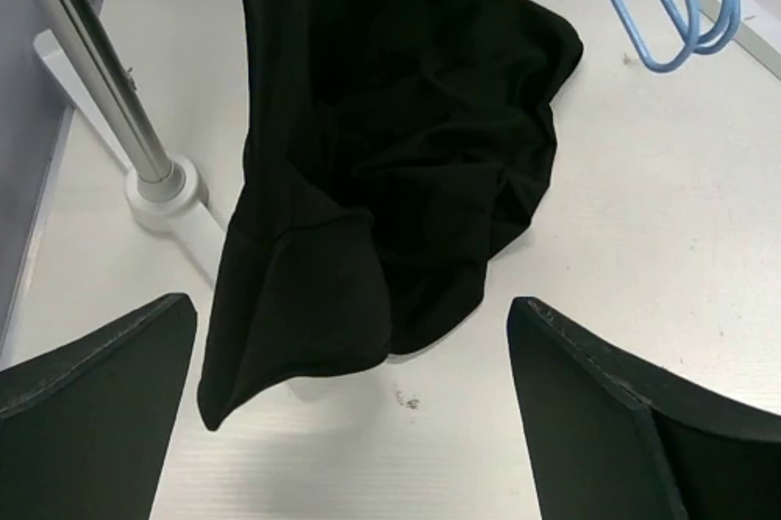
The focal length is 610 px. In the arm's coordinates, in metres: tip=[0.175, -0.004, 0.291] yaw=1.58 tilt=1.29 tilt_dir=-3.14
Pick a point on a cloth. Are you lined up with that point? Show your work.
Cloth: at (402, 142)
Where the gripper would land if lowered vertically: (354, 431)
Gap right in the image ≈ 0.033 m
Gap up in the image ≈ 0.208 m
Image right, in the arm's axes = (cos(yaw), sin(yaw)) = (cos(1.58), sin(1.58)) = (-0.009, 1.000)
Image up, in the arm's axes = (-sin(yaw), cos(yaw)) = (-1.000, -0.009)
Move = gap right · image right + gap up · image up = 0.033 · (-0.009, 1.000) + 0.208 · (-1.000, -0.009) = (-0.208, 0.031) m
Target = tip + move = (0.175, -0.004) + (-0.208, 0.031) = (-0.033, 0.027) m
Distance to move = √((-0.208)² + 0.031²) = 0.210 m
Lined up (within 0.02 m)? 0.210 ≥ 0.02, so no
